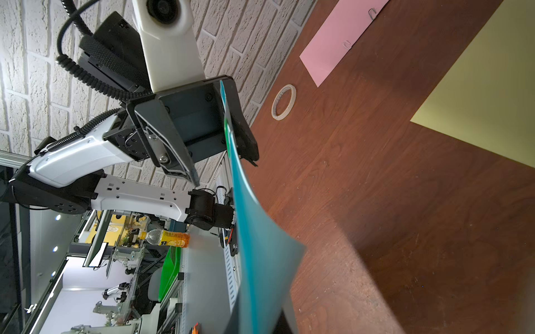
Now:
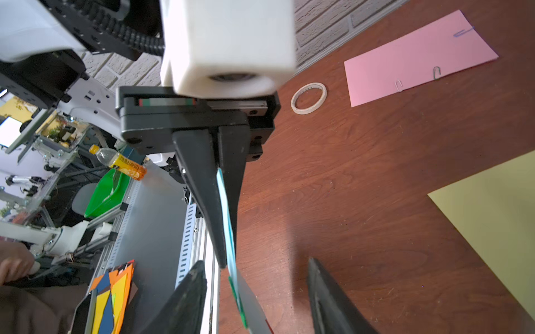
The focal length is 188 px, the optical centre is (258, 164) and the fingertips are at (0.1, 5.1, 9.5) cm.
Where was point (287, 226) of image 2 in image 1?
[303, 223]
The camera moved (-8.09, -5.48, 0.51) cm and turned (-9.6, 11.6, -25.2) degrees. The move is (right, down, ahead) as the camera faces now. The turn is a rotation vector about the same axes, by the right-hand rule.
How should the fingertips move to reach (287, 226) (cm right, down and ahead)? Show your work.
Match in image 1: (303, 223)
Lens distortion: small
Without the rotation = (303, 223) rotated by (9.6, -11.6, 25.2) degrees = (243, 195)
Disparity in x = 243 - 287 = -44 px
Pixels from centre = 243 - 258 = -15 px
Depth = (focal length * move right - pixels from centre * move ahead) / disparity = (188 * (-8.09) - (-15) * 0.51) / (-44) = (-1520.92 - (-7.65)) / (-44) = -1513.27 / (-44) = 34.4 cm
Right of the camera ~ 5.3 cm
Down from the camera ~ 10.6 cm
Offset = (right, down, depth) - fingertips = (5.3, 10.6, 34.4) - (0.1, 5.1, 9.5) = (5.2, 5.5, 24.9) cm
Would closing now pinch that exact spot? no
